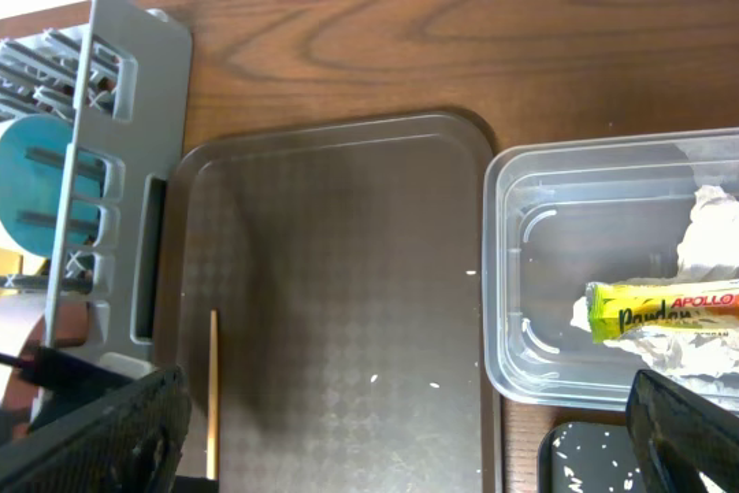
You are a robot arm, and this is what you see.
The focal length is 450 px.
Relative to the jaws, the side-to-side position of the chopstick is 7 in to the left.
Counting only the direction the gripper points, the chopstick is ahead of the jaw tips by 10 in.
